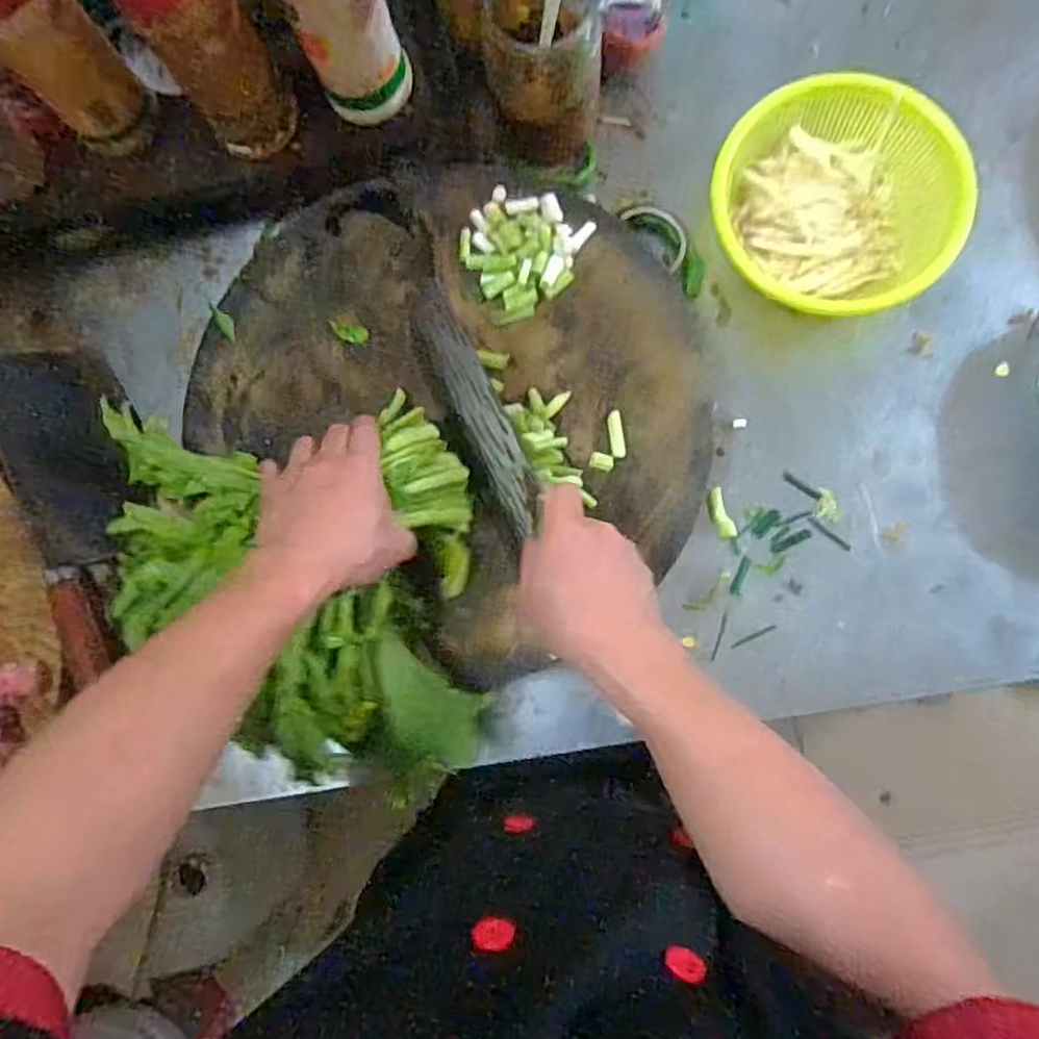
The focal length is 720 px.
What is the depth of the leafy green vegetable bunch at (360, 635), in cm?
50.8
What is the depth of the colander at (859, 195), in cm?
56.6
